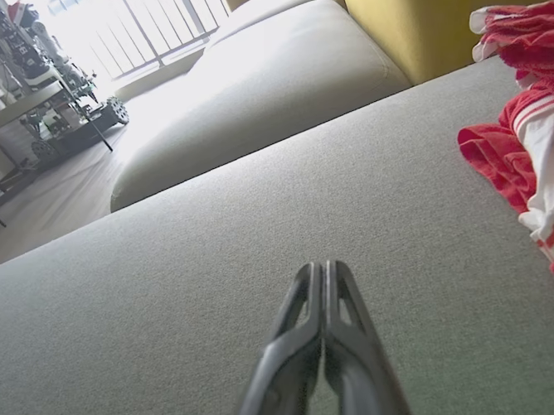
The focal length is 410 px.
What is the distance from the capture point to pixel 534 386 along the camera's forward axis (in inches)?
5.71

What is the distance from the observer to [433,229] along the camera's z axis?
23.1 cm

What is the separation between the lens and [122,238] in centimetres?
42.0

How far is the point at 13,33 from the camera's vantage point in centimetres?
231.9

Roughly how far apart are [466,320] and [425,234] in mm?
65

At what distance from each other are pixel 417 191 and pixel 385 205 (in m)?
0.023

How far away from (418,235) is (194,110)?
633mm

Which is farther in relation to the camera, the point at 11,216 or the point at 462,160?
the point at 11,216

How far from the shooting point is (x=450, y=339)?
173 mm

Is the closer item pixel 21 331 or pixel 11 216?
pixel 21 331

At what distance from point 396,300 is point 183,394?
0.122m

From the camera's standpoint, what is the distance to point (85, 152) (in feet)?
8.091

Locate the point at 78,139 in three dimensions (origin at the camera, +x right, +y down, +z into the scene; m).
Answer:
(-1.162, -0.400, 2.505)

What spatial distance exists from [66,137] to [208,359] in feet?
8.554

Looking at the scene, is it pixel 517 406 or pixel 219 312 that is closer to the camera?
pixel 517 406

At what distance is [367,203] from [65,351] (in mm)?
239

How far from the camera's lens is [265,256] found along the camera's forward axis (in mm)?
284

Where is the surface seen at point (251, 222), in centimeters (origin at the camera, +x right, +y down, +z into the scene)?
(-1.9, 1.2, 32.7)

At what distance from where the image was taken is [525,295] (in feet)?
0.561

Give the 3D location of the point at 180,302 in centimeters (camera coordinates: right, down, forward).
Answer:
(-6.5, 6.5, 28.4)

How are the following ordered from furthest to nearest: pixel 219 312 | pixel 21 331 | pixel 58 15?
pixel 58 15 → pixel 21 331 → pixel 219 312

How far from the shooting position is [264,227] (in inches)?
12.35

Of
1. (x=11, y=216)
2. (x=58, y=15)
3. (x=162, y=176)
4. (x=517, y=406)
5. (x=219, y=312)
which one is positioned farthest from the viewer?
(x=58, y=15)
